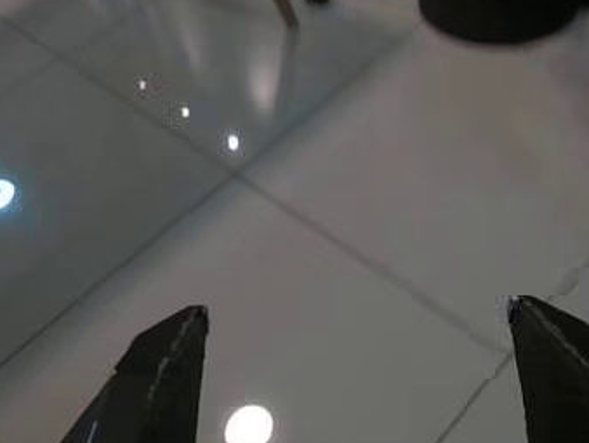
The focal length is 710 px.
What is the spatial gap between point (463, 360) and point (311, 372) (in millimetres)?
195

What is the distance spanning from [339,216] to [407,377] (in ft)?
0.943

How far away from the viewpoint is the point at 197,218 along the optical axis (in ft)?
3.679

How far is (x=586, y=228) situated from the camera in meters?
0.997

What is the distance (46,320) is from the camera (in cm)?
104.0

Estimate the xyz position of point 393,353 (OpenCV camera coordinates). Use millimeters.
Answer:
(130, 173, 917)

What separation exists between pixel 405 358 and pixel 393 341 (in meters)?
0.030

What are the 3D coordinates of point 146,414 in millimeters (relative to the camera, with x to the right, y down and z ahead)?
(-17, 22, 80)

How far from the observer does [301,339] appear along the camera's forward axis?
0.951 m

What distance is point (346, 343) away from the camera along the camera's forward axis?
93.6 cm

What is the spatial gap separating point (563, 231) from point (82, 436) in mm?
1004

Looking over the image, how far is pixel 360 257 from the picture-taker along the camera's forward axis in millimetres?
1021

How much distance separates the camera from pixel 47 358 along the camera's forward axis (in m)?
0.996

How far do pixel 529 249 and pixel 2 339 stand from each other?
77.1 cm

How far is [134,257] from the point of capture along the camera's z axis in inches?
42.84

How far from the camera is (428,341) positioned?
920mm

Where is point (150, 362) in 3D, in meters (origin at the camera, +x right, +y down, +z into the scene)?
(-0.018, 0.018, 0.090)

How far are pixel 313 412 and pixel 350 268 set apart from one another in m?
0.223
